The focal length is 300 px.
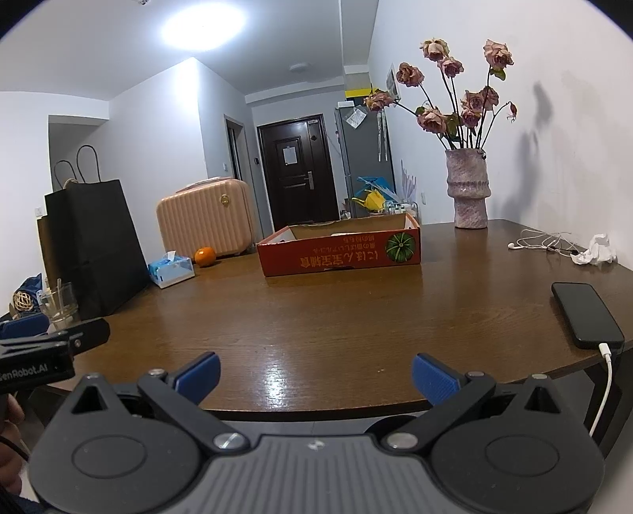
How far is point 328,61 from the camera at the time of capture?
3.322m

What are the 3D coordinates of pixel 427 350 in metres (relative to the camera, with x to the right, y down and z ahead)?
(0.114, 0.069, 0.285)

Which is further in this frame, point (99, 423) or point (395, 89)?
point (395, 89)

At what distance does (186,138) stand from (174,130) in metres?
0.210

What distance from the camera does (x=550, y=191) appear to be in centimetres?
59.1

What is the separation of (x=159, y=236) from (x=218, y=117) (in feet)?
5.572

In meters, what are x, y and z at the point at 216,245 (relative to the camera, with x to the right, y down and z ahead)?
(-0.315, -0.121, 0.881)

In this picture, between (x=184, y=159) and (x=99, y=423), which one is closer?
(x=99, y=423)

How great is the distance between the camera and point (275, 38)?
247.2 centimetres

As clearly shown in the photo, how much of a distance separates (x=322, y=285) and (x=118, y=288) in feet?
1.656

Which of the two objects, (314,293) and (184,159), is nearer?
(314,293)

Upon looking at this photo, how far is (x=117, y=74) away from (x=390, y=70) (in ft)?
9.673

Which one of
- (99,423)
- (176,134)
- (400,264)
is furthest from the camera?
(176,134)

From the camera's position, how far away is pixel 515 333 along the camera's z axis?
274 millimetres

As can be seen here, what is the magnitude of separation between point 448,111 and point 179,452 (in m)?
1.642

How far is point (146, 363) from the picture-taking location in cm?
34.0

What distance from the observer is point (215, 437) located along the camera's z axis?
0.199ft

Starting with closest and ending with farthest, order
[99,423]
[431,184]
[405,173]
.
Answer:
[99,423]
[431,184]
[405,173]

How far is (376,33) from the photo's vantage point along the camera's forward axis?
2.156 meters

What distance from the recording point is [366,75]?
127.49 inches

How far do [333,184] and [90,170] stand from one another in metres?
3.947

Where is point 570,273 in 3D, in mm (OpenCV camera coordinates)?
(452, -20, 381)

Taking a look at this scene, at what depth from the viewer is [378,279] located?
50.6 cm
